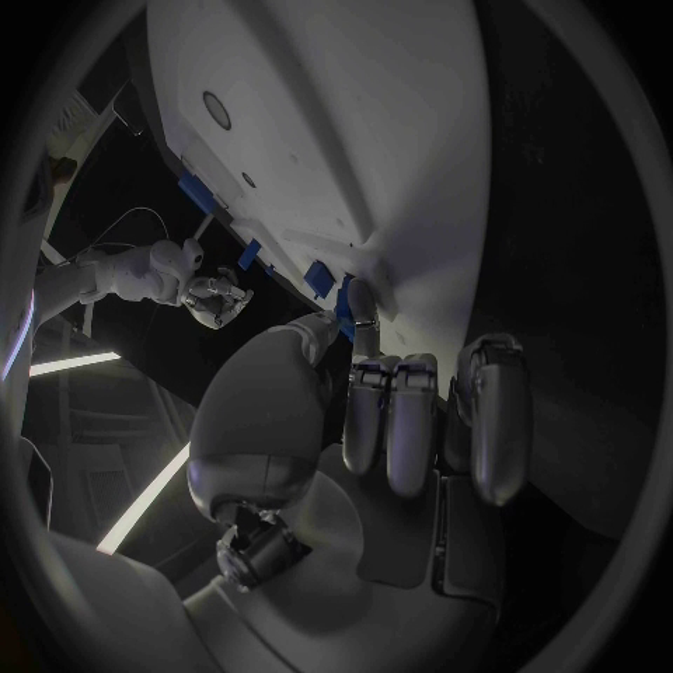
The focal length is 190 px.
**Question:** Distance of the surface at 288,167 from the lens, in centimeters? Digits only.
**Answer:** 7.2

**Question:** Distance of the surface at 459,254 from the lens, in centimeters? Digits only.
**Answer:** 6.2

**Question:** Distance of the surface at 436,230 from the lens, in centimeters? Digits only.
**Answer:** 6.2

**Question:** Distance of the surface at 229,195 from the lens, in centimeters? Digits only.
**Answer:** 14.7

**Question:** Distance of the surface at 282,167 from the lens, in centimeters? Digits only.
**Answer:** 7.4

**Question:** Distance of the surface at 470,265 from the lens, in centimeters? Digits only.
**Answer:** 6.1

